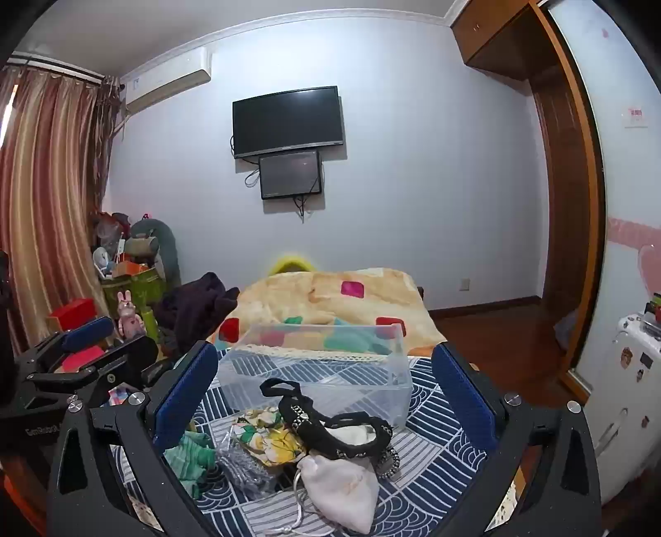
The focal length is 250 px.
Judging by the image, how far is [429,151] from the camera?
1.501 meters

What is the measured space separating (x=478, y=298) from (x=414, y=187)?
1018mm

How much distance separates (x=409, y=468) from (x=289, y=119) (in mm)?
1748

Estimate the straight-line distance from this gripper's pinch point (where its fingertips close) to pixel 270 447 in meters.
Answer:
0.159

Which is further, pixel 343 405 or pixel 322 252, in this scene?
pixel 322 252

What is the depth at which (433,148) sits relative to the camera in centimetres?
149.2

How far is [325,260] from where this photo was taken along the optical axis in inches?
68.59

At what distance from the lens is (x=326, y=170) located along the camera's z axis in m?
1.577

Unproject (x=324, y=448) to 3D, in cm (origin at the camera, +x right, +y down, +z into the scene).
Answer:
(0.1, 15.9, 19.5)

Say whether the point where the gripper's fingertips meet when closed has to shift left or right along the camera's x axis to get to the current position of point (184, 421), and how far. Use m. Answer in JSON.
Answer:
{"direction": "left", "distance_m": 0.055}

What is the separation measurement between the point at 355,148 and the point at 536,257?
1.773 metres

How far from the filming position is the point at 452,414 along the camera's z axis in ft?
0.875

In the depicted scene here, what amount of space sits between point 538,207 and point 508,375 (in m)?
1.456

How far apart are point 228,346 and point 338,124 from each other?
1422 mm

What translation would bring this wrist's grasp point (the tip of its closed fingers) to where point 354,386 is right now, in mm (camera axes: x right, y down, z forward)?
(34, 90, 139)

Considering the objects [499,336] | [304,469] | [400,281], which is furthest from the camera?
[499,336]

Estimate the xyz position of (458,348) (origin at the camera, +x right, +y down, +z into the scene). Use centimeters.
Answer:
(84.7, 46.1, 139.7)

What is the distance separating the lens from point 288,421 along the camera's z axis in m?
0.222

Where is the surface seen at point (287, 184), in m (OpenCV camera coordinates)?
(-0.226, -0.572, 1.540)

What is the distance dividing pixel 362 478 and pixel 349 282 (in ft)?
2.652

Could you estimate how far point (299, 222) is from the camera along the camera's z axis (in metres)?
1.677

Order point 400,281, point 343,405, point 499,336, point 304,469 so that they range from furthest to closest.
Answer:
point 499,336 > point 400,281 > point 343,405 > point 304,469

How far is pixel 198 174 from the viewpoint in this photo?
1.603 meters

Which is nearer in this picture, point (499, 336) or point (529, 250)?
point (499, 336)

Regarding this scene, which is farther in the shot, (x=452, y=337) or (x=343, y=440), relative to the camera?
(x=452, y=337)

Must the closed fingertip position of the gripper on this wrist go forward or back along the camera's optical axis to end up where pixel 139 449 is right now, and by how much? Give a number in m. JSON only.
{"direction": "back", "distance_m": 0.086}

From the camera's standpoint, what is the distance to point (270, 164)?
150.9 cm
